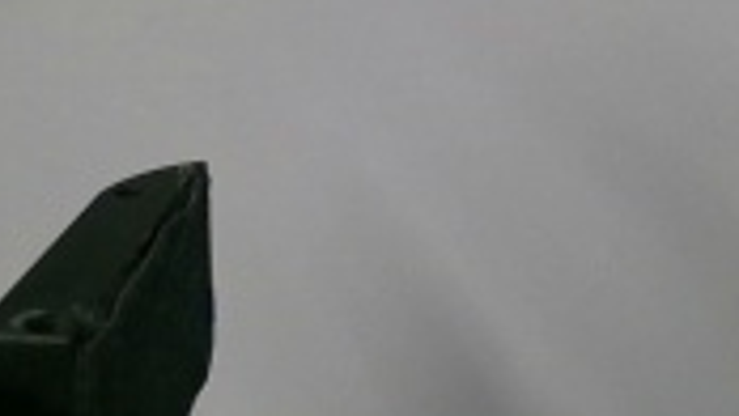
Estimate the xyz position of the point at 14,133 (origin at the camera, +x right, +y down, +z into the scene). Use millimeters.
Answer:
(-84, -18, 221)

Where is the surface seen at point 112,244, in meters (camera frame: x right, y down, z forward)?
(-0.023, 0.003, 0.083)

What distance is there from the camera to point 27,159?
21.6 cm

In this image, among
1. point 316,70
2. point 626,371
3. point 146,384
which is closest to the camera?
point 146,384

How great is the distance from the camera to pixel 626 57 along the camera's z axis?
0.195 metres

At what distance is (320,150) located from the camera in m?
0.199

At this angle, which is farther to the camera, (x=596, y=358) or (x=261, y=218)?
(x=261, y=218)

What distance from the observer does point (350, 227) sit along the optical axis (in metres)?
0.187

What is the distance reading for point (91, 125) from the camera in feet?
0.713

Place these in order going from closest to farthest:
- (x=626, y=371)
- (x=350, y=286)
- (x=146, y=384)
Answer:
(x=146, y=384) → (x=626, y=371) → (x=350, y=286)

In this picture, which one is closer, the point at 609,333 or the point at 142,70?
the point at 609,333

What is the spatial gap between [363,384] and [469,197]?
0.043 m

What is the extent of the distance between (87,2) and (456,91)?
0.348ft

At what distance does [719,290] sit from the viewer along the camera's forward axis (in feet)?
0.534

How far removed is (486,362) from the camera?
0.542 ft

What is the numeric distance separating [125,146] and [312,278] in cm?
6.0

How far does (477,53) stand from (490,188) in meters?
0.037

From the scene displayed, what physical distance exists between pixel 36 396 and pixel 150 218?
2.2 cm

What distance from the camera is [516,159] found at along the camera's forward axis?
0.187m

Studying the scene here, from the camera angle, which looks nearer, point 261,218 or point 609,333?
point 609,333

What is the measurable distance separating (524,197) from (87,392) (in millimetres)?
124

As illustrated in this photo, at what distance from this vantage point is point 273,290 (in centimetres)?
18.2

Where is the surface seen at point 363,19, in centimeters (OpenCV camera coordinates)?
(-0.1, -4.5, 21.8)
